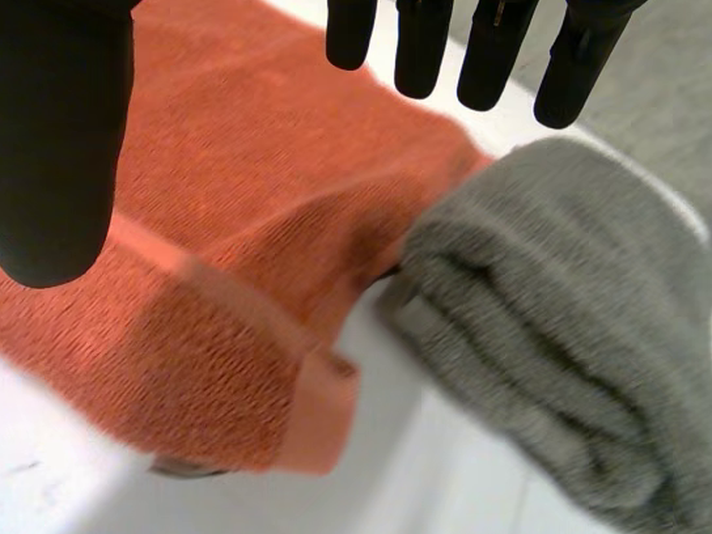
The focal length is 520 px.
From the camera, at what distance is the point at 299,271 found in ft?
0.82

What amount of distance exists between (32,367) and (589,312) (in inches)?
8.23

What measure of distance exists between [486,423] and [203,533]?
0.451ft

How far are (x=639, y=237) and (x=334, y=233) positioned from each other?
0.548ft

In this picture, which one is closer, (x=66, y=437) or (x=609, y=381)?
(x=66, y=437)

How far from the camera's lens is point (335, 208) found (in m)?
0.28

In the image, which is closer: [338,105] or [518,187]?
[518,187]

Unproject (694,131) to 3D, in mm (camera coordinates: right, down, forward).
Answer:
(349, -140, 539)

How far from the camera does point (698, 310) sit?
0.29m

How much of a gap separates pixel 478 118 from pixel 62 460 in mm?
422

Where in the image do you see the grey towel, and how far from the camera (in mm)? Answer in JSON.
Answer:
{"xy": [573, 347], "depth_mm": 212}

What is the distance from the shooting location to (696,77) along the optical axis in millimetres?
514

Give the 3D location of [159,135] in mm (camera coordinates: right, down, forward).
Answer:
(-110, -74, 282)

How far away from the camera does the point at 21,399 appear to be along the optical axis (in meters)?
0.17

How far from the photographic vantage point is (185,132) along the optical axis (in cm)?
29.1

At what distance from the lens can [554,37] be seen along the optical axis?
1.795ft

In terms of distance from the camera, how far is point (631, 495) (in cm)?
22.2

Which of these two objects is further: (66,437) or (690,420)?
(690,420)
